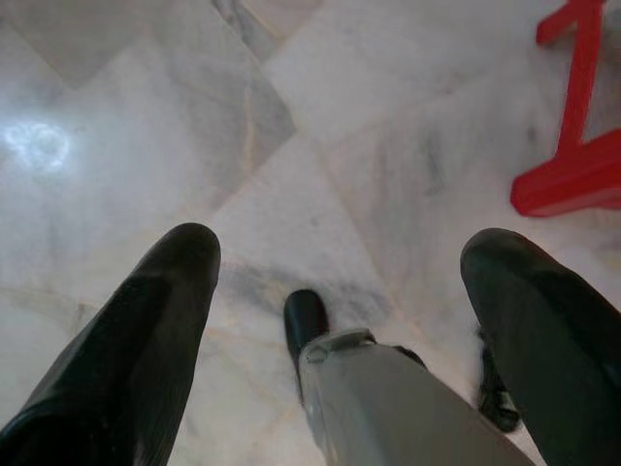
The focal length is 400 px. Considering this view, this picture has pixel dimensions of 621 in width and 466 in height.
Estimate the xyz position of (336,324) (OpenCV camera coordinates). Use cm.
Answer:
(4.1, 15.2, 63.6)

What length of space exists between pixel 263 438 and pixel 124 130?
55.6cm

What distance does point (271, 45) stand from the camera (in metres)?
0.671

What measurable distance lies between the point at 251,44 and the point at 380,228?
1.248ft

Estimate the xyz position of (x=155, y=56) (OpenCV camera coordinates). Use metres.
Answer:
(-0.264, -0.296, 0.673)

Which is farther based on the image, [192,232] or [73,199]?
[73,199]

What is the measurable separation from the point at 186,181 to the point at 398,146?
357mm

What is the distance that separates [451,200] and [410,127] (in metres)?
0.139

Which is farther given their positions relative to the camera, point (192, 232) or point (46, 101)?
point (46, 101)

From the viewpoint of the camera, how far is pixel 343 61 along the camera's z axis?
66.8 cm

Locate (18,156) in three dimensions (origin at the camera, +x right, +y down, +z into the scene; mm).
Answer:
(-494, -124, 669)

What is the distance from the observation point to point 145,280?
0.237ft

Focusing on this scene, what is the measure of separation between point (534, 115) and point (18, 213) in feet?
2.891

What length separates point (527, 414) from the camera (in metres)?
0.077

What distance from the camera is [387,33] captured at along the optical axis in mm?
672

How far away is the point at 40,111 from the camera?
0.674 metres

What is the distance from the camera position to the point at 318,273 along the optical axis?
64.2 cm

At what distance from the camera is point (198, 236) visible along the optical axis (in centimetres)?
9.8

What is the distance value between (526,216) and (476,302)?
627mm

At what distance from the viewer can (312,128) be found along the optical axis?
25.99 inches
